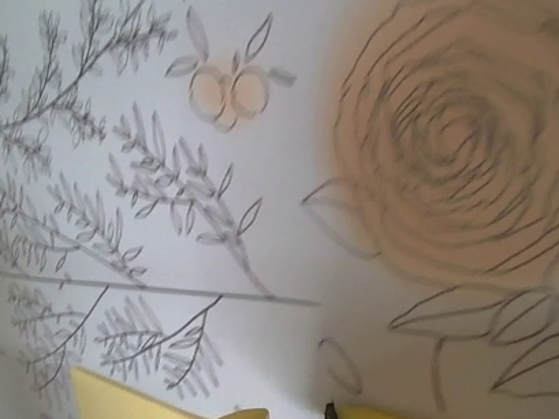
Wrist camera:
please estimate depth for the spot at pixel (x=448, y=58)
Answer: approximately 7.1 centimeters
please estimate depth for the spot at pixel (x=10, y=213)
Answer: approximately 16.0 centimeters
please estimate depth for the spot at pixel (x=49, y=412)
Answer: approximately 16.9 centimeters
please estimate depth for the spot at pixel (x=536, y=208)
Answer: approximately 6.7 centimeters
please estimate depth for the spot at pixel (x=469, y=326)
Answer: approximately 7.5 centimeters
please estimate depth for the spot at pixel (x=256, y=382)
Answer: approximately 10.5 centimeters
